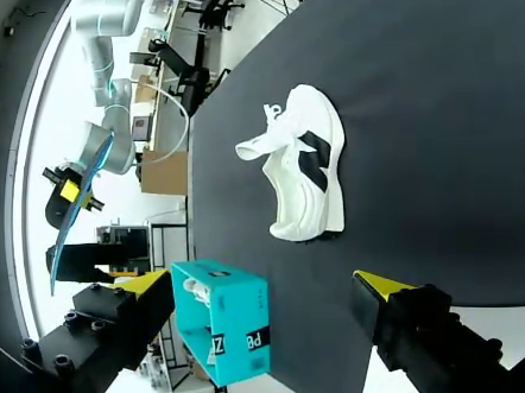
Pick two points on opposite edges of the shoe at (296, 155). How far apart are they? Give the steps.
Real size ≈ 24.6 cm
Endpoints: (275, 105), (328, 231)
Size in pixels = √((328 - 275)² + (231 - 105)²) = 137 px
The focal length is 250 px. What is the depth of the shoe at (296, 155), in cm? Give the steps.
Depth = focal length × real size / size in pixels = 250 × 24.6 / 137 = 44.9 cm
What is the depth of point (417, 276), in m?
0.286
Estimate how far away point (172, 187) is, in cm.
255.8
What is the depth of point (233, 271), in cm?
68.6
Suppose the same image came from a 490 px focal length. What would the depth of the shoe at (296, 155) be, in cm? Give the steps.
Depth = focal length × real size / size in pixels = 490 × 24.6 / 137 = 88.0 cm
